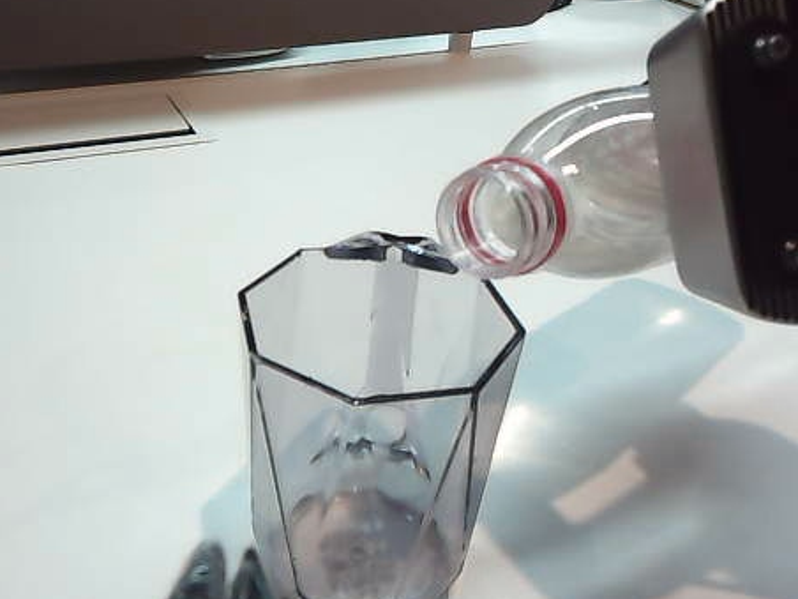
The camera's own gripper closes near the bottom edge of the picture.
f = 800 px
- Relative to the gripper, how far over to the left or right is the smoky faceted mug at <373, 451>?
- Probably 1.0 inches to the right.
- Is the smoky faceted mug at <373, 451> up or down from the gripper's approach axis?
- You'd move down.
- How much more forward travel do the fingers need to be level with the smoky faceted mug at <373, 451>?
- 3.7 inches in the pointing direction.
